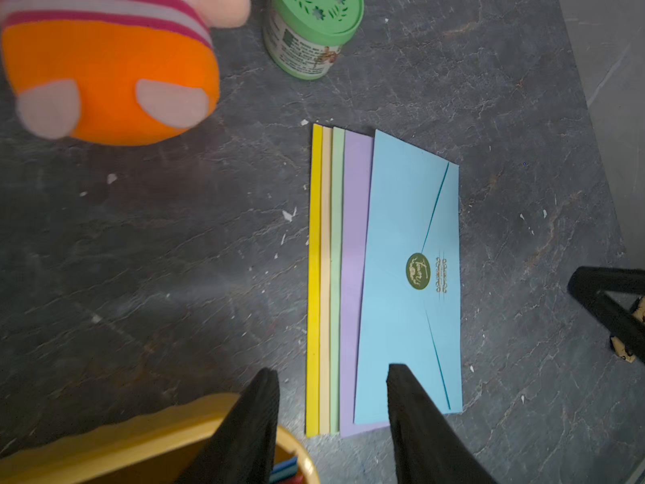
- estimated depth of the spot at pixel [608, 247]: 37.7 cm.
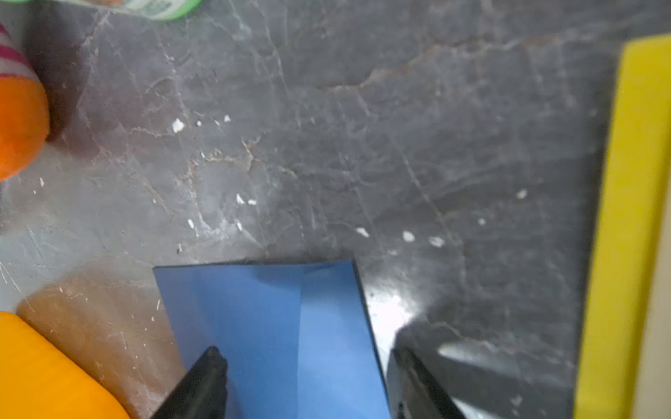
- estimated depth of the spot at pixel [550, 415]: 8.7 cm.
